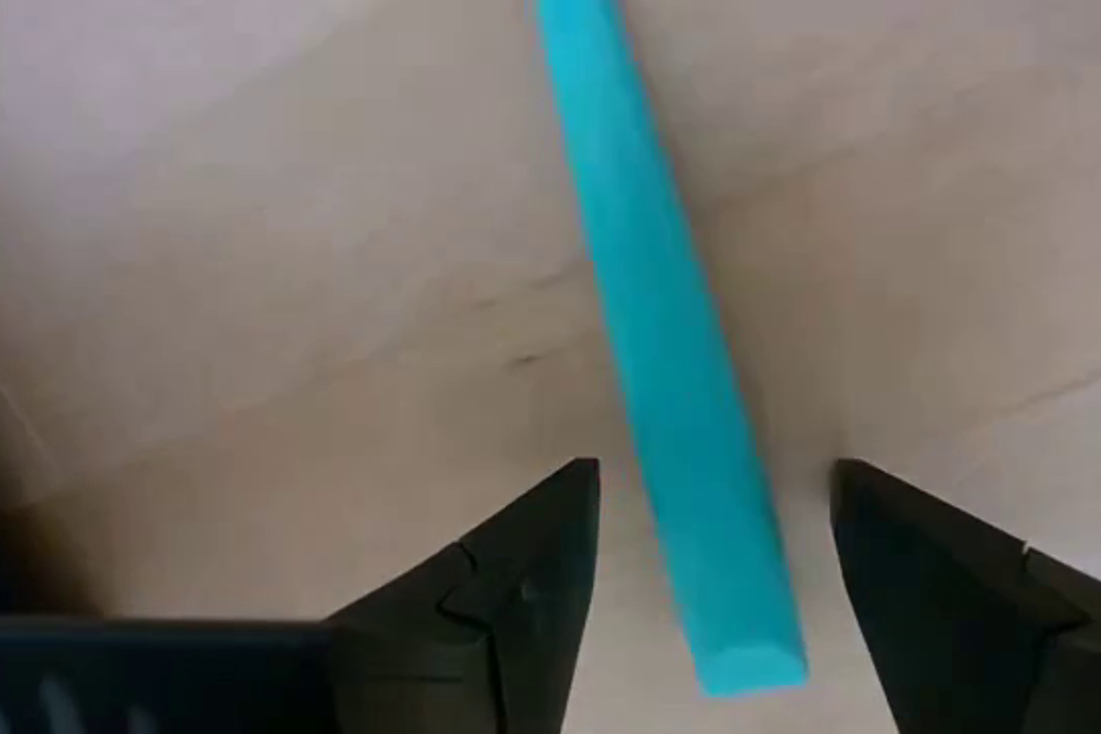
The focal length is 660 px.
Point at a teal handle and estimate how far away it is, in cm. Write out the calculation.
Position in the image: (704, 476)
Edge pixels: (614, 356), (719, 329)
Size in pixels = √((719 - 614)² + (356 - 329)²) = 108 px
True size ≈ 1.6 cm
Depth = focal length · true size / size in pixels = 660 · 1.6 / 108 = 9.8 cm
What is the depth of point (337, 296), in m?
0.110
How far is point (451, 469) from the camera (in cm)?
11.7
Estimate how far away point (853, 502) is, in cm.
9.4
